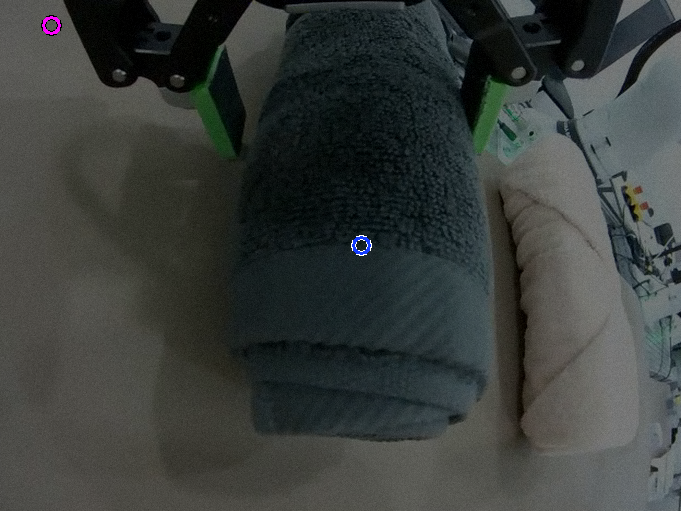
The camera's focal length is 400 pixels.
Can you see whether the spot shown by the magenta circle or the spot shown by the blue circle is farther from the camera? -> the spot shown by the magenta circle
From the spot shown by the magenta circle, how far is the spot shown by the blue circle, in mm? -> ~159 millimeters
